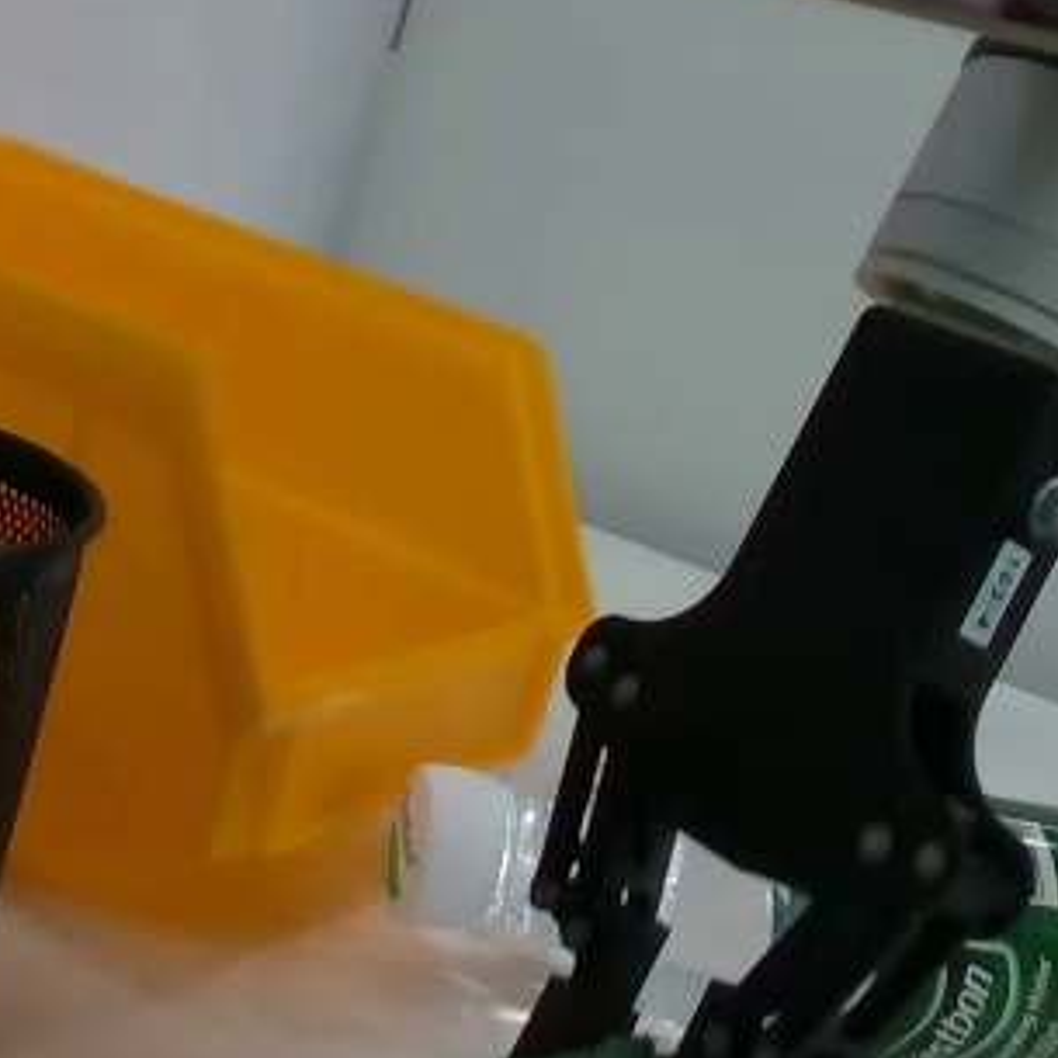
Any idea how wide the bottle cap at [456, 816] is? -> About 1.0 inches across.
